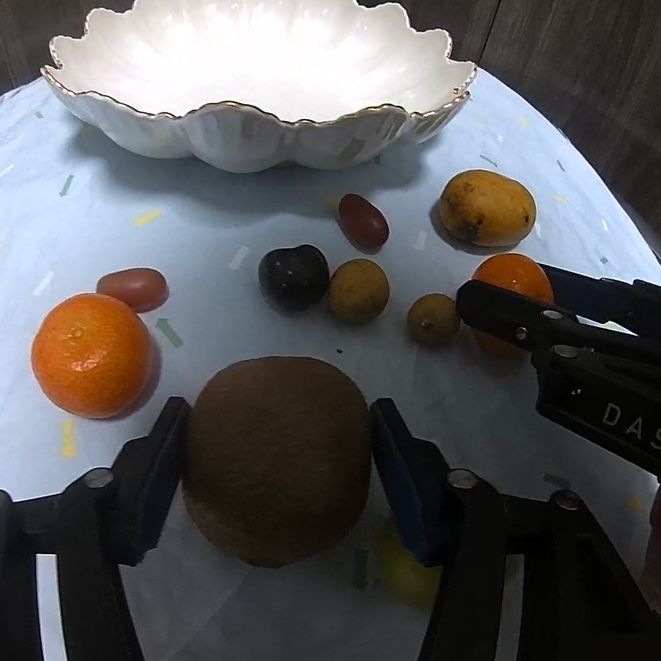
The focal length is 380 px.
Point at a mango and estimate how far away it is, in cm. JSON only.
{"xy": [485, 206], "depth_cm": 17.0}
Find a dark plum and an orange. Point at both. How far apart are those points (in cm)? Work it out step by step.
Dark plum: pixel (294, 277), depth ≈ 15.0 cm
Orange: pixel (511, 274), depth ≈ 14.1 cm
Offset across the image ≈ 9.3 cm
Depth offset = 15.0 - 14.1 = 0.9 cm
Total distance = sqrt(offset across the image^2 + depth offset^2) = sqrt(9.3^2 + 0.9^2) = 9.3 cm
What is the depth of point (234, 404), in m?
0.091
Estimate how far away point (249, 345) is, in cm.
15.4
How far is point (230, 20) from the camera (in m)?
0.276
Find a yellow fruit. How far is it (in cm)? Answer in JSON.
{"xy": [401, 569], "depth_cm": 8.7}
